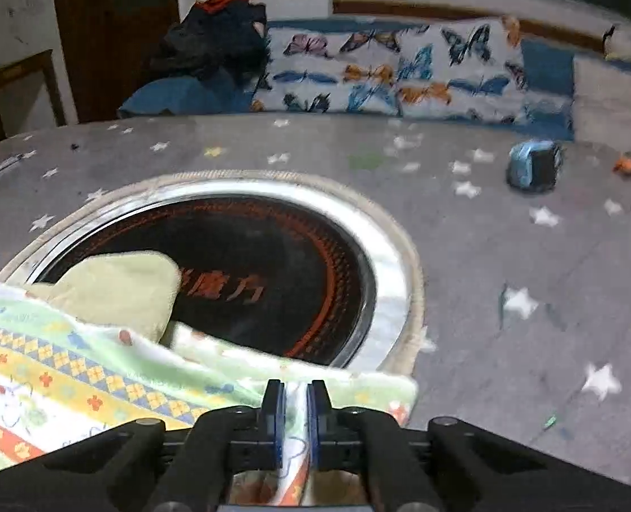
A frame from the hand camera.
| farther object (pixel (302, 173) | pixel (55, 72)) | Pixel (55, 72). |
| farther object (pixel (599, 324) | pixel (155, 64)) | Pixel (155, 64). |
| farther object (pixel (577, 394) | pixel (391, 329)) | Pixel (391, 329). |
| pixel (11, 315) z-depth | 0.181m. |
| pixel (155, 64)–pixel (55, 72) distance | 1.385m. |
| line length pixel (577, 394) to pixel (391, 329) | 0.104m. |
